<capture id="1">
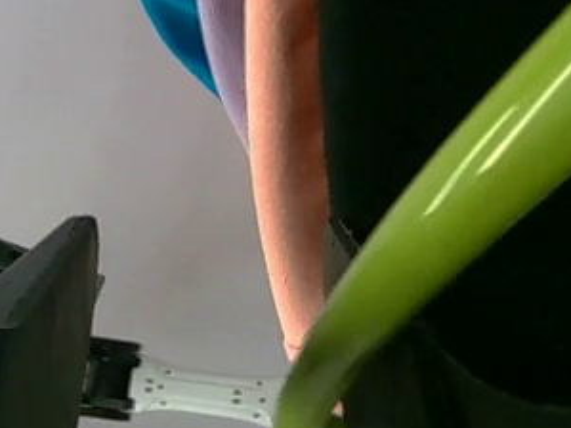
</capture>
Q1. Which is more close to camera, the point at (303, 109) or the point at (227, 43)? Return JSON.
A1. {"value": "point at (303, 109)"}

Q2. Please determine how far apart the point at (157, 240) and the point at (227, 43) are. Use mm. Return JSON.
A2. {"value_mm": 831}

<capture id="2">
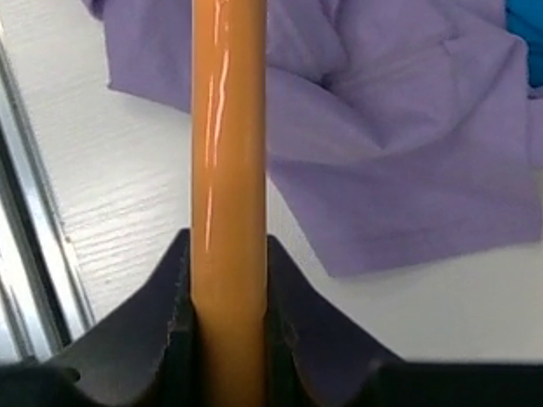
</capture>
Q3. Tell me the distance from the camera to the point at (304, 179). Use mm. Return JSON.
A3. {"value_mm": 389}

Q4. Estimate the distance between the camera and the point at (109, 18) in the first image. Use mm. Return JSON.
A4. {"value_mm": 999}

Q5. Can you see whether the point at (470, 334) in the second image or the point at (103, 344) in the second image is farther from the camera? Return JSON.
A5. {"value": "point at (470, 334) in the second image"}

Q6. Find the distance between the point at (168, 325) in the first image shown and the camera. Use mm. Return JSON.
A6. {"value_mm": 1132}

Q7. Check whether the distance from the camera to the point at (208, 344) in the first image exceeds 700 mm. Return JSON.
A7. {"value": true}

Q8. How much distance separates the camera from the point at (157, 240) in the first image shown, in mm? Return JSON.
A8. {"value_mm": 1095}

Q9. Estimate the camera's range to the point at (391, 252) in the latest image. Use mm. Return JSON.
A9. {"value_mm": 395}

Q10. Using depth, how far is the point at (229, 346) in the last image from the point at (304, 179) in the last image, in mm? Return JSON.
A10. {"value_mm": 295}

